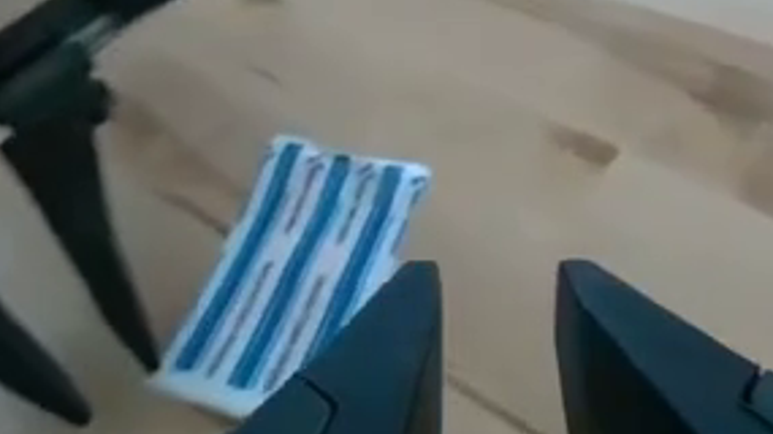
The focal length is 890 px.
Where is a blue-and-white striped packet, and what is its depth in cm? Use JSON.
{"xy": [313, 242], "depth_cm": 26.8}
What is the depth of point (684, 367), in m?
0.077
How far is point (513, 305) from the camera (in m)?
0.243
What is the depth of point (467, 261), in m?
0.254
